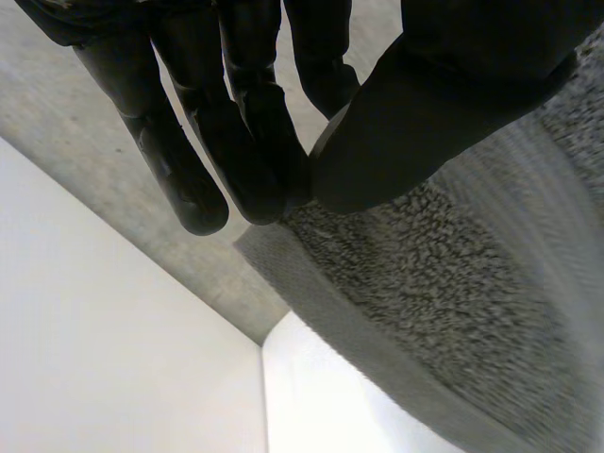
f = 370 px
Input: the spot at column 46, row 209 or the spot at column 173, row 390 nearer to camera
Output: That's the spot at column 173, row 390.
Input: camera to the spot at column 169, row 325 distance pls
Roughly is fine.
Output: The spot at column 169, row 325 sits about 0.62 m away.
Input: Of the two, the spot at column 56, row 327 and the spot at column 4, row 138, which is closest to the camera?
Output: The spot at column 56, row 327, by the look of it.
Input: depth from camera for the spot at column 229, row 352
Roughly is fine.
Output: Depth: 0.68 m.
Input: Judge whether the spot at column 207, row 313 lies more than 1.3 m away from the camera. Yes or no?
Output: no
